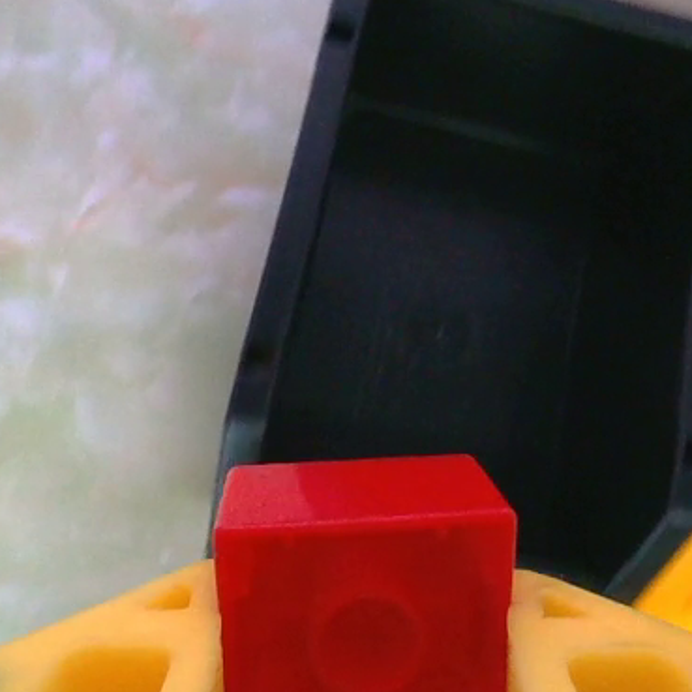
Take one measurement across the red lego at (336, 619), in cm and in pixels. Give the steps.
Actual span ≈ 2.8 cm
Opposite edges: (222, 619), (505, 619)
Span in the image = 505 - 222 = 283 px
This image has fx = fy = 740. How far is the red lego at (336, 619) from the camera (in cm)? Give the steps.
Depth = focal length × actual span / span in the image = 740 × 2.8 / 283 = 7.3 cm
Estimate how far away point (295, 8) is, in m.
0.279
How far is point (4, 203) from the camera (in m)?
0.252
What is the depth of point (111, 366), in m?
0.246
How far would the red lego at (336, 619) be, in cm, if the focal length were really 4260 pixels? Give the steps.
Depth = focal length × actual span / span in the image = 4260 × 2.8 / 283 = 42.1 cm
